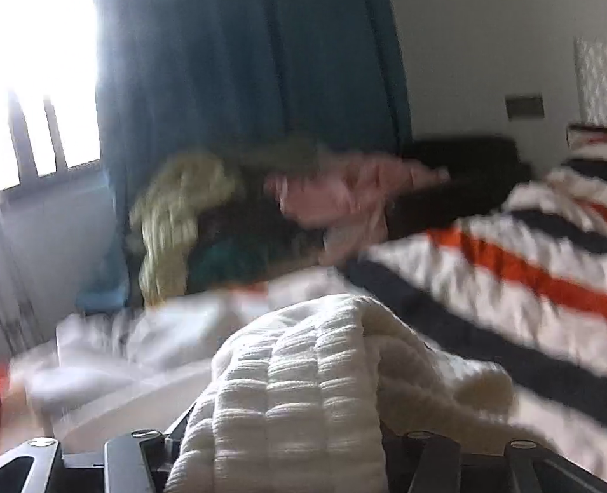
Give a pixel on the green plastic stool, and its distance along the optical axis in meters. This image doesn't seem to have a green plastic stool in it.
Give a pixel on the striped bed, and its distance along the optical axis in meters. column 596, row 316, 0.53 metres
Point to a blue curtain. column 239, row 47
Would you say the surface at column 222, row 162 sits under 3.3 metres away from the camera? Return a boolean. True
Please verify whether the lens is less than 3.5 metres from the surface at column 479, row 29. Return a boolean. True
